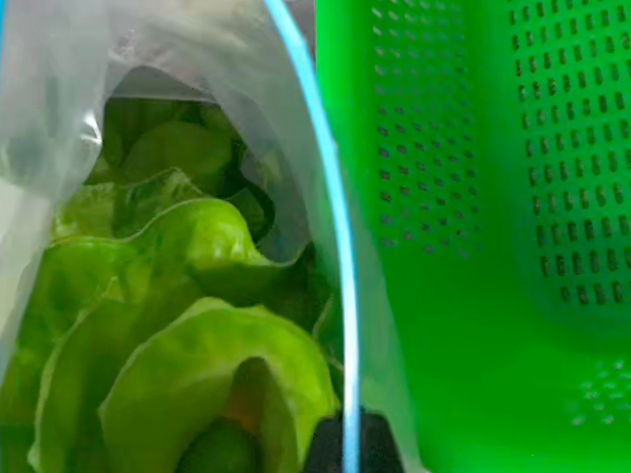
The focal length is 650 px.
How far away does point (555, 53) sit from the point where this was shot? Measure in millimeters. 273
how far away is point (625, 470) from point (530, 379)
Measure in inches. 2.9
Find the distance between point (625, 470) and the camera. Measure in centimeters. 16.5
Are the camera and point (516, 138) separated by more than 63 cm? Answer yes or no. No.
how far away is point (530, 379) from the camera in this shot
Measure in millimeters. 238
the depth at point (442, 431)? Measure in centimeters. 19.9
